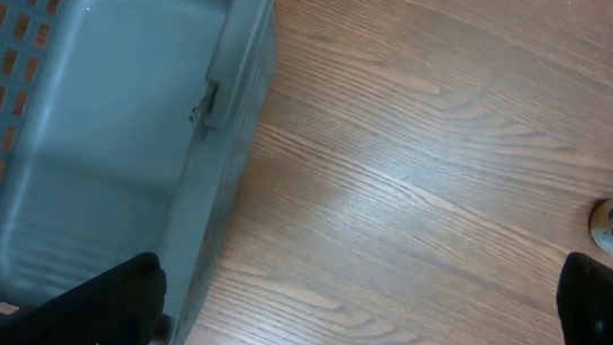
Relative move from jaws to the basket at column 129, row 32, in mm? Go 241 millimetres to the left, 8 millimetres up and 350 millimetres forward.
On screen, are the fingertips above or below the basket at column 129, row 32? The fingertips appear below the basket at column 129, row 32 in the photo.
